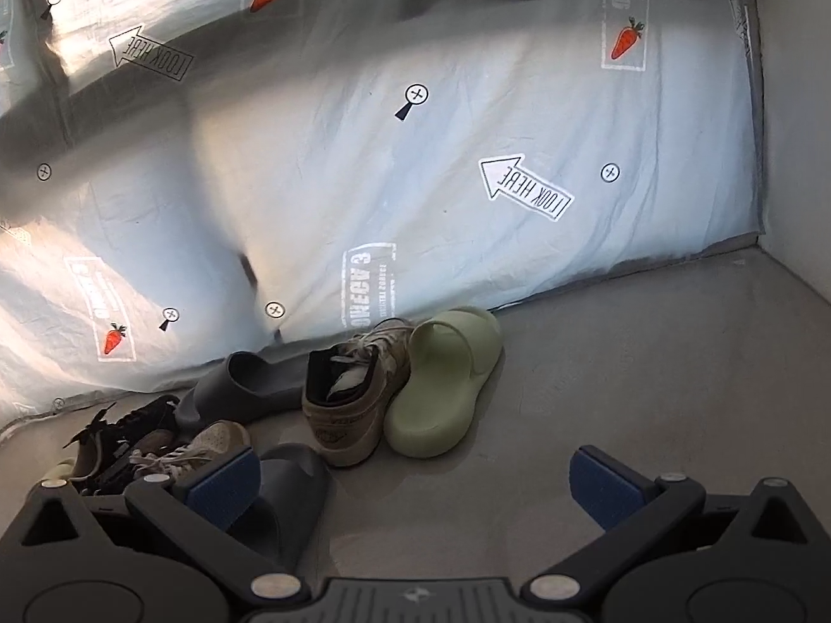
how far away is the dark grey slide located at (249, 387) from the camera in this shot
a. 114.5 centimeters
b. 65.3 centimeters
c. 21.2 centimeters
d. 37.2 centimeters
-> b
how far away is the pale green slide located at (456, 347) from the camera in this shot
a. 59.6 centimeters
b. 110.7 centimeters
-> a
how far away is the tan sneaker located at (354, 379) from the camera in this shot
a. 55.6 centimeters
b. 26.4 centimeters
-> a
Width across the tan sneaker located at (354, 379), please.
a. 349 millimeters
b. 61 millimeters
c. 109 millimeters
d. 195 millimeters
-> c
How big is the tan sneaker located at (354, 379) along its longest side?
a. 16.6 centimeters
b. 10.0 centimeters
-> a
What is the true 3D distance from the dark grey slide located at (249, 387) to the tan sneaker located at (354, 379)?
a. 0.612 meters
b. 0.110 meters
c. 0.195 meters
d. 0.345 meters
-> c
